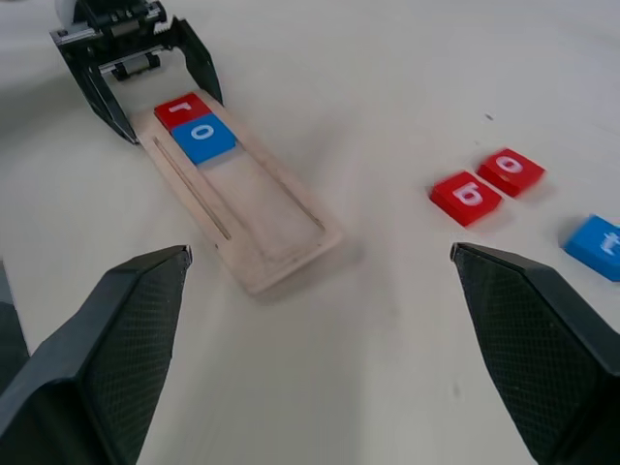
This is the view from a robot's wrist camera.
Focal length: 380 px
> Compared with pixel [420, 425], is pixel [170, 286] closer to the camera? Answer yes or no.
yes
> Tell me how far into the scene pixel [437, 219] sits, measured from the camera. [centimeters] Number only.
23.4
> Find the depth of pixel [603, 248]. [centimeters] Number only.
20.7
